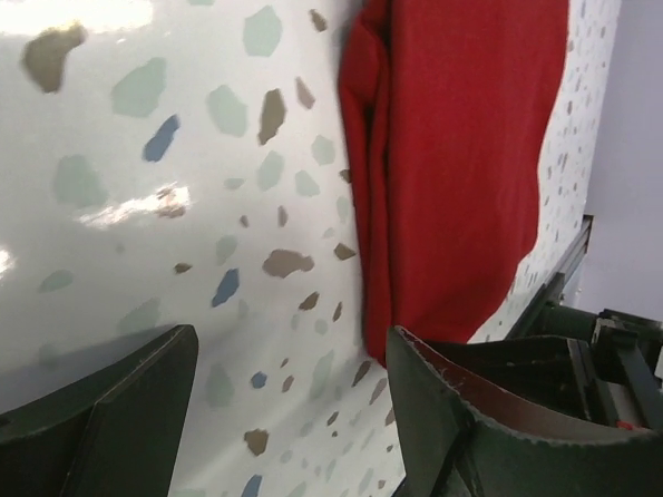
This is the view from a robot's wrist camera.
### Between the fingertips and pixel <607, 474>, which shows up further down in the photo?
In the photo, pixel <607, 474> appears further down.

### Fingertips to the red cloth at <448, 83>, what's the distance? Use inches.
About 5.6 in straight-line.

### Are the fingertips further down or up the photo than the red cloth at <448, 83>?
In the photo, the fingertips appear further down.

